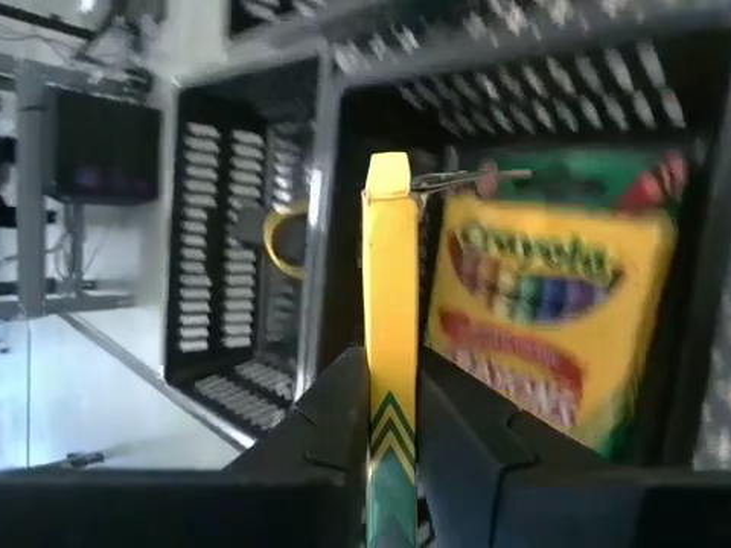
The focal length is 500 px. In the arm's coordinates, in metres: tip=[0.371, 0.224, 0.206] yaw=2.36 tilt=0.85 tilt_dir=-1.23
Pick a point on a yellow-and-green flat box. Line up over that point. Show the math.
Yellow-and-green flat box: at (389, 274)
Spot straight below the gripper: (516, 339)
Gap right in the picture ≈ 0.013 m, ignoring height (the point only appears left of the landing spot because of the viewpoint)
Gap up in the picture ≈ 0.020 m
Picture right, in the arm's axes = (cos(yaw), sin(yaw)) = (cos(2.36), sin(2.36)) = (-0.710, 0.704)
Picture up, in the arm's axes = (-sin(yaw), cos(yaw)) = (-0.704, -0.710)
Move = gap right × picture right + gap up × picture up = 0.013 × (-0.710, 0.704) + 0.020 × (-0.704, -0.710) = (-0.023, -0.005) m
Target = tip + move = (0.371, 0.224) + (-0.023, -0.005) = (0.348, 0.219) m
Length of the move = √((-0.023)² + (-0.005)²) = 0.024 m
Already lined up (within 0.02 m)? 0.024 ≥ 0.02, so no
